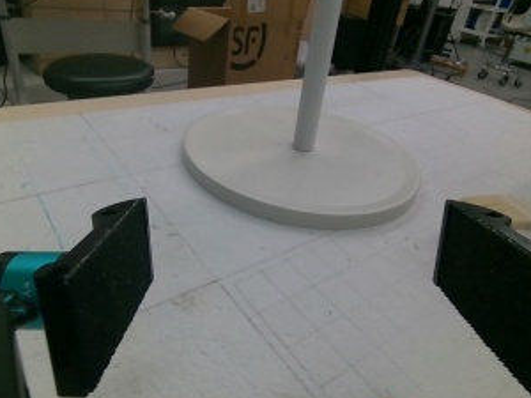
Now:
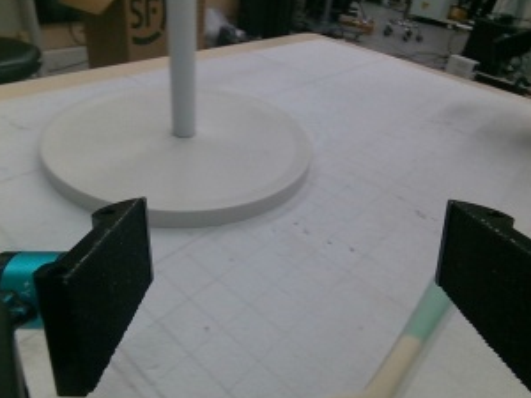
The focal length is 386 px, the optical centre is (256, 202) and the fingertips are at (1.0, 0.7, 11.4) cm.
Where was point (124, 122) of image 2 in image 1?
[250, 133]
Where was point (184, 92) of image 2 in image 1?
[311, 111]
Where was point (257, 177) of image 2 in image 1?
[371, 193]
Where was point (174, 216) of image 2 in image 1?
[297, 216]
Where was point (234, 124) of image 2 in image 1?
[346, 145]
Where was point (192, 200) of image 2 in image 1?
[314, 205]
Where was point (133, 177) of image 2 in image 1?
[262, 179]
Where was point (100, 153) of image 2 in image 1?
[232, 156]
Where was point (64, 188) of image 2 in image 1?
[206, 181]
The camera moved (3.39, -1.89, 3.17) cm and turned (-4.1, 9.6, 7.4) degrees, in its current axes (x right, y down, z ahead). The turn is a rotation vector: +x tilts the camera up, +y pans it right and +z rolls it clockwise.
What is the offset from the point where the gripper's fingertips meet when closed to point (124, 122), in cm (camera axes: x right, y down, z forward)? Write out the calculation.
Same point in image 1: (250, 133)
Lens distortion: small
Corrected for the turn = (250, 133) rotated by (4.1, -9.6, -7.4) degrees = (173, 108)
Shift in x = 173 - 124 = 49 px
Pixels from centre = 173 - 256 = -83 px
Depth = (focal length * move right - pixels from centre * move ahead) / shift = (386 * 3.39 - (-83) * 3.17) / 49 = (1308.54 - (-263.11)) / 49 = 1571.65 / 49 = 32.1 cm
Right of the camera = (x - centre x) * depth / focal length = (124 - 256) * 32.1 / 386 = -11.0 cm
Down from the camera = (y - centre y) * depth / focal length = (122 - 202) * 32.1 / 386 = -6.7 cm
Offset = (right, down, depth) - fingertips = (-11.0, -6.7, 32.1) - (1.0, 0.7, 11.4) = (-12.0, -7.4, 20.7) cm
If I closed now, would that point be between the fingertips? no
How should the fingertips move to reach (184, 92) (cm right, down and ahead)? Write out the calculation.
Same point in image 1: (311, 111)
Lens distortion: small
Corrected for the turn = (311, 111) rotated by (4.1, -9.6, -7.4) degrees = (232, 80)
Shift in x = 232 - 184 = 48 px
Pixels from centre = 232 - 256 = -24 px
Depth = (focal length * move right - pixels from centre * move ahead) / shift = (386 * 3.39 - (-24) * 3.17) / 48 = (1308.54 - (-76.08)) / 48 = 1384.62 / 48 = 28.8 cm
Right of the camera = (x - centre x) * depth / focal length = (184 - 256) * 28.8 / 386 = -5.4 cm
Down from the camera = (y - centre y) * depth / focal length = (92 - 202) * 28.8 / 386 = -8.2 cm
Offset = (right, down, depth) - fingertips = (-5.4, -8.2, 28.8) - (1.0, 0.7, 11.4) = (-6.4, -8.9, 17.4) cm
If I closed now, would that point be between the fingertips? no
